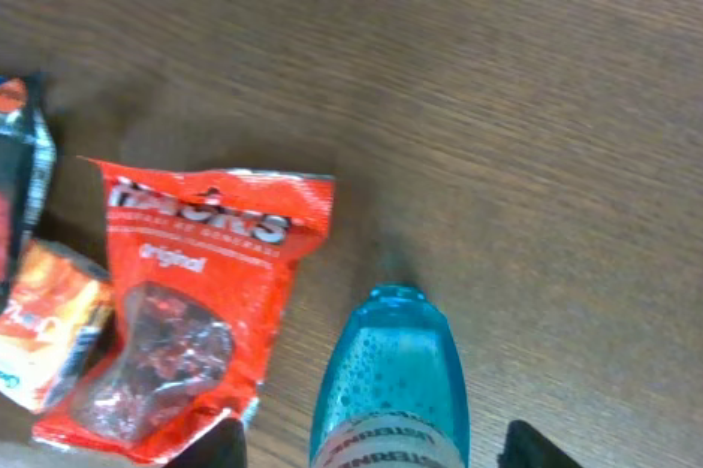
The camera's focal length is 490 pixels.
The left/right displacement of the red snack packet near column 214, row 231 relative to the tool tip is 7 centimeters to the left.
